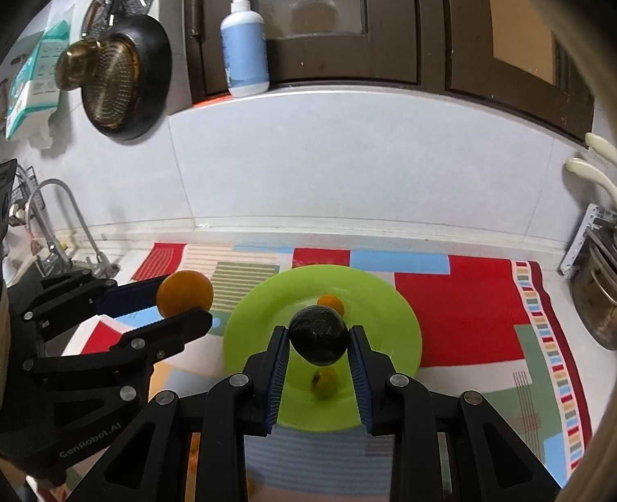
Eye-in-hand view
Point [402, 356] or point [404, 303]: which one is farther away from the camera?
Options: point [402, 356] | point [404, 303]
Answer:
point [404, 303]
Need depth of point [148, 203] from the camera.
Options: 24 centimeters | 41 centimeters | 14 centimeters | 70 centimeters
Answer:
41 centimeters
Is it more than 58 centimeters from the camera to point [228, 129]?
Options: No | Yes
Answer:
No
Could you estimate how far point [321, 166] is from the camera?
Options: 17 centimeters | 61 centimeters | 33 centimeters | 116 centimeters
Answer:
33 centimeters
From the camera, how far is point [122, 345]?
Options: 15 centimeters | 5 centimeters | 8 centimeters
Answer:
8 centimeters
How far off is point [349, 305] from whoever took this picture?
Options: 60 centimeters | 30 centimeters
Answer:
30 centimeters
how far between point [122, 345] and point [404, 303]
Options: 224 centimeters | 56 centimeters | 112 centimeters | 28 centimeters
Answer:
28 centimeters
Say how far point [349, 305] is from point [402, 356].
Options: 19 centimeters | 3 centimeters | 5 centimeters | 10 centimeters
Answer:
10 centimeters
